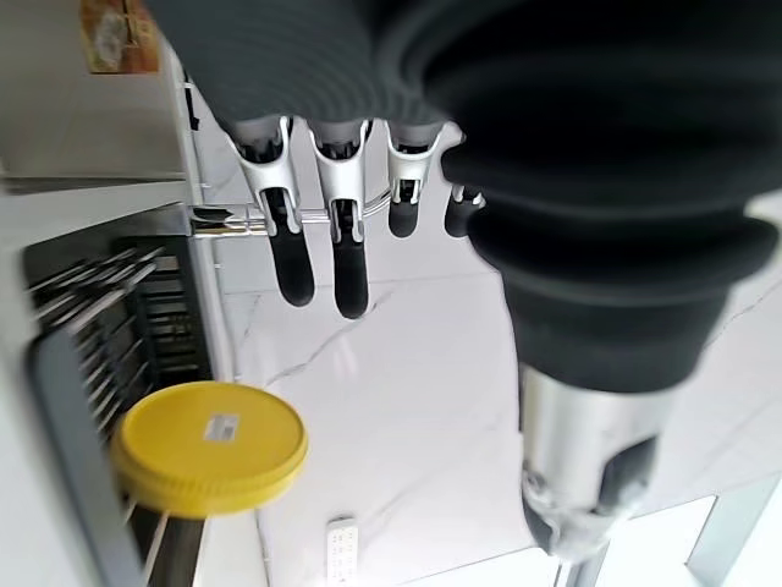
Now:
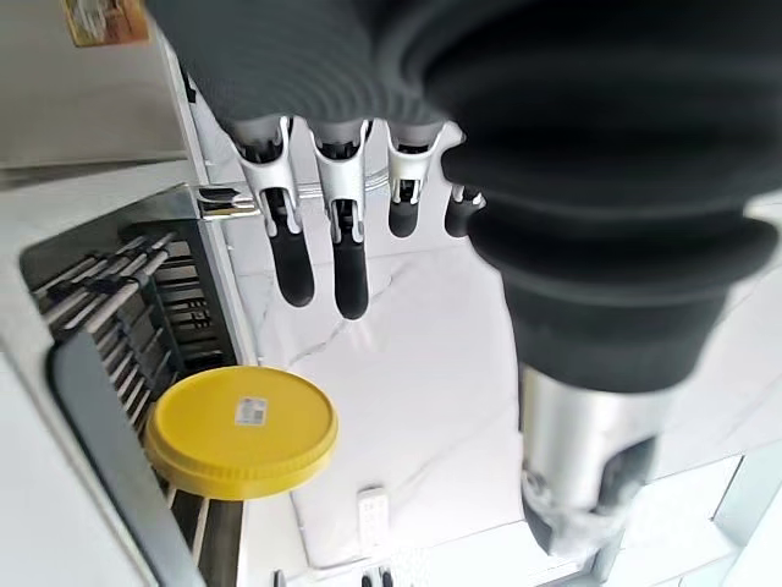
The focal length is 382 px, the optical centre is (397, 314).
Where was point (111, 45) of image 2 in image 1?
[124, 74]
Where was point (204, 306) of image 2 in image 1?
[186, 320]
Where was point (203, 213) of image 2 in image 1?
[194, 231]
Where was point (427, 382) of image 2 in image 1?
[404, 410]
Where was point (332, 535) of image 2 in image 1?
[298, 567]
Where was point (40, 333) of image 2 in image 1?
[25, 326]
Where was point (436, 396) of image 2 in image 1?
[413, 426]
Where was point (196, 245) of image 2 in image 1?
[184, 260]
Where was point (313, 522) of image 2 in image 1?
[279, 553]
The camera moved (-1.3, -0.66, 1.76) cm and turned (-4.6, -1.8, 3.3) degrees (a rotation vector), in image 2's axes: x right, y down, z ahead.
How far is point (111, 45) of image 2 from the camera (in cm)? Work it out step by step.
In image 1: (124, 74)
Lens distortion: small
With the camera's turn undone = (124, 74) rotated by (4.6, 1.8, -3.3) degrees = (113, 52)
Parallax in y = 52 − 45 = 7 px, too small to triangulate
Depth ≈ 40.3 cm
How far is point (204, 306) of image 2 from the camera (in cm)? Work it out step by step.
In image 1: (186, 320)
Lens distortion: small
With the camera's turn undone = (186, 320) rotated by (4.6, 1.8, -3.3) degrees = (201, 301)
Parallax in y = 301 − 306 = -5 px, too small to triangulate
Depth ≈ 49.7 cm
